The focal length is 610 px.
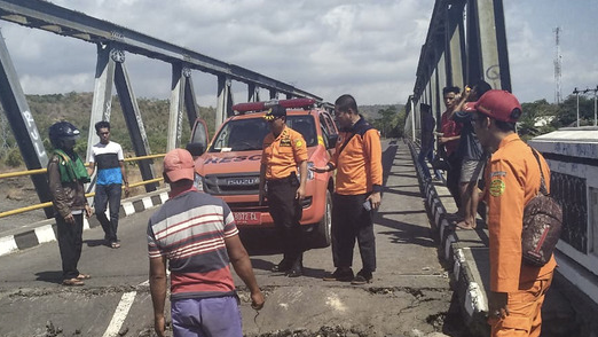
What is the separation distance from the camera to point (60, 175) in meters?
6.44

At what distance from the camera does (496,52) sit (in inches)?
387

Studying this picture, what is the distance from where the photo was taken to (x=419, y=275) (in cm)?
613

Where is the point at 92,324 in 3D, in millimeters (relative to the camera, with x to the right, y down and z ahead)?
(-1981, 1498, 5582)

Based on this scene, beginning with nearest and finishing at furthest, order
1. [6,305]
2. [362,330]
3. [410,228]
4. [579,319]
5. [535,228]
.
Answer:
1. [535,228]
2. [579,319]
3. [362,330]
4. [6,305]
5. [410,228]

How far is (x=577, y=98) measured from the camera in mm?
7850

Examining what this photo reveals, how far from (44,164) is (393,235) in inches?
250

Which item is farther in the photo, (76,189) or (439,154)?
(439,154)

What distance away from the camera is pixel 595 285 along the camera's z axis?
4.04 meters

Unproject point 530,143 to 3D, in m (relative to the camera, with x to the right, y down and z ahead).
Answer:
(2.02, -0.20, 5.64)

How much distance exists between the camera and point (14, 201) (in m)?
20.0

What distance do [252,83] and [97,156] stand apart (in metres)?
18.5

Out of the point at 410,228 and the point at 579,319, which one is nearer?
the point at 579,319

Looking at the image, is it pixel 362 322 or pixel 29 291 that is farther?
pixel 29 291

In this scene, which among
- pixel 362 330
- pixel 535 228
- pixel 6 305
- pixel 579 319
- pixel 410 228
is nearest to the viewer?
pixel 535 228

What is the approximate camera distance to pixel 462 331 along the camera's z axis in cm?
491

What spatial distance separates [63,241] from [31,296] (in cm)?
69

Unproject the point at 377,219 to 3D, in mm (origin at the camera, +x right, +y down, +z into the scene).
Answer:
(1261, 839, 10054)

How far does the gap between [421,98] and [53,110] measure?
46.3 metres

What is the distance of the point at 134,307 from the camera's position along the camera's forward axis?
5801 mm

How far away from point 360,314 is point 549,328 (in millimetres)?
1634

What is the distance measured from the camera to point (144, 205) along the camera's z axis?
14556 mm

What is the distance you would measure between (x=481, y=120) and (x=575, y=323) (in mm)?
1768
